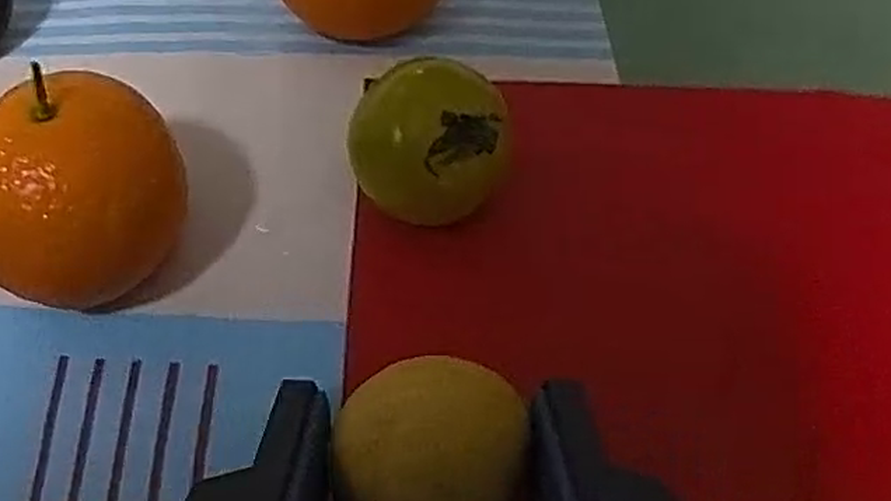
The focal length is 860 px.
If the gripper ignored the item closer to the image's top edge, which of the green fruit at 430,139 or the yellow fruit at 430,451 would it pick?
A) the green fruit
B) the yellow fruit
B) the yellow fruit
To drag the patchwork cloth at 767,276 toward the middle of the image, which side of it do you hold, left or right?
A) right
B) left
B) left
